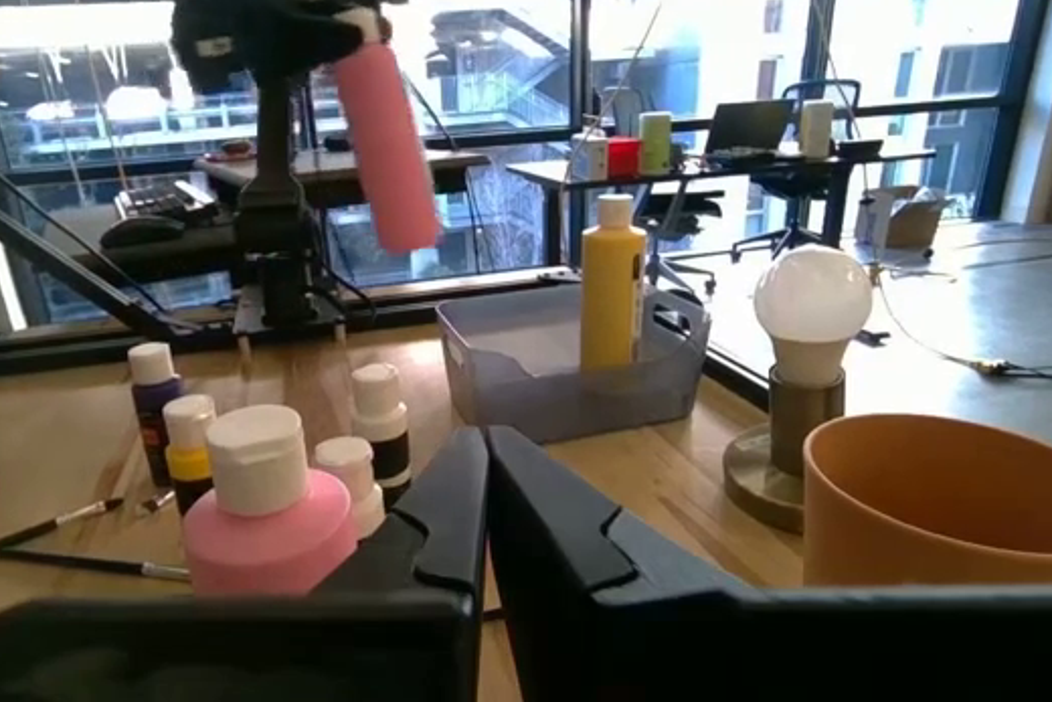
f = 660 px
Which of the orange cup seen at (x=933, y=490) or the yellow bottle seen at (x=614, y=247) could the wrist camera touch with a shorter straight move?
the orange cup

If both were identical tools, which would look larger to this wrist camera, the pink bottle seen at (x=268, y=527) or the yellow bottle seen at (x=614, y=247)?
the pink bottle

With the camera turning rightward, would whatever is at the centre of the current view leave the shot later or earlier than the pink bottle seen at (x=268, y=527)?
later

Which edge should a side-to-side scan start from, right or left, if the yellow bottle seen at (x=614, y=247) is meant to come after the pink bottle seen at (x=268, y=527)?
left

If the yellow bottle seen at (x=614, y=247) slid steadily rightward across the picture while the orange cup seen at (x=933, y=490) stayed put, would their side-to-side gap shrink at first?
yes

